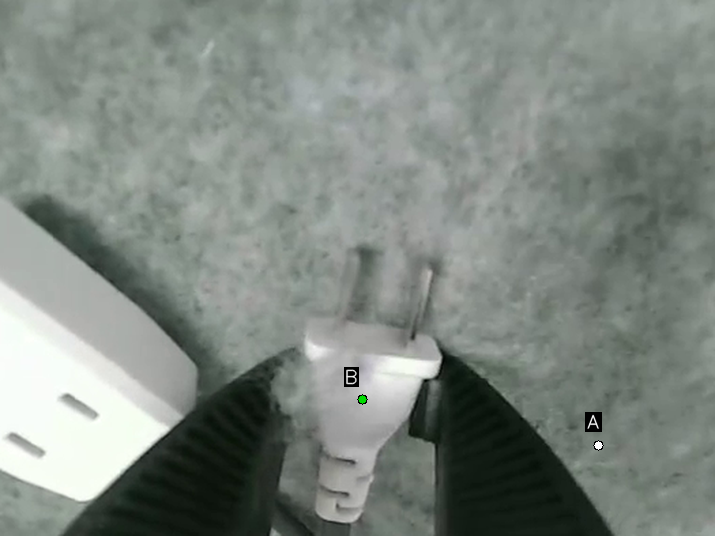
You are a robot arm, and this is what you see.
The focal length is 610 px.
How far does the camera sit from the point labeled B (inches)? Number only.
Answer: 4.4
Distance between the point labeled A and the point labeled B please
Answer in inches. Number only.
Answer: 2.2
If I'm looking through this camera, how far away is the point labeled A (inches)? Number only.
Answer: 5.2
